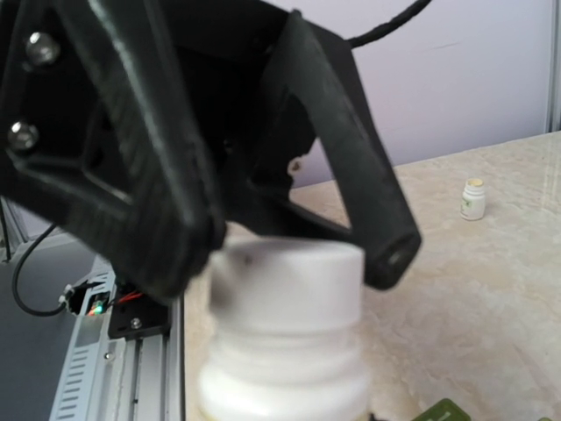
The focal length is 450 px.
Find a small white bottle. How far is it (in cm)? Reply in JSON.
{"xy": [473, 199], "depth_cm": 53.6}
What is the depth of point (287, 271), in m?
0.086
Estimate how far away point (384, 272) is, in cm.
9.4
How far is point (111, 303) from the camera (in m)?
0.512
